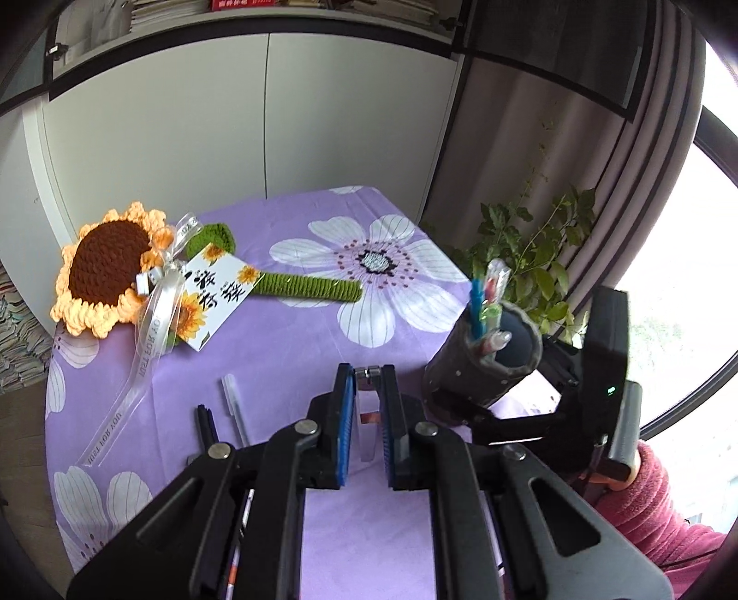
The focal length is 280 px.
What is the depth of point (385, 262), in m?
0.37
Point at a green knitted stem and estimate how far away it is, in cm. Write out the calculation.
Position in the image: (272, 284)
Edges: (257, 282), (361, 292)
Span in pixels = sqrt((361 - 257)^2 + (292 - 282)^2) = 104 px
Real span: about 11.4 cm
Distance = focal length * real span / span in pixels = 280 * 11.4 / 104 = 30.7 cm
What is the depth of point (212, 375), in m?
0.23
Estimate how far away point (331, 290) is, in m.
0.30
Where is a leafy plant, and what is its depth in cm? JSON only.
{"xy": [539, 280], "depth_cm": 57.8}
